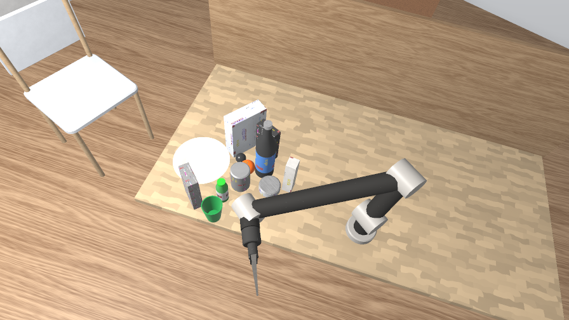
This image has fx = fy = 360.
The spot at pixel (94,73): how much farther than the box near (290,174) (metres)? Just the number. -> 0.71
How far off is the spot at pixel (345,66) from the spot at pixel (58,260) (metres)? Just the number. -> 1.76
Could you tell me how far apart the box near (290,174) and the spot at pixel (348,202) really are (metres)? Just the number. -> 0.28
How far do you reckon the spot at pixel (259,221) is from the plate near (202,159) (metres)? Just the number. -> 0.38
I need the actual distance from the bottle near (265,152) to the cup near (212,207), not the on-screen one. (in metres) Just the number. -> 0.29
The spot at pixel (345,66) or the cup near (212,207): which one is farther away from the camera? -> spot at pixel (345,66)
the camera and the bottle near (265,152) less than 0.8 m apart? -> No.
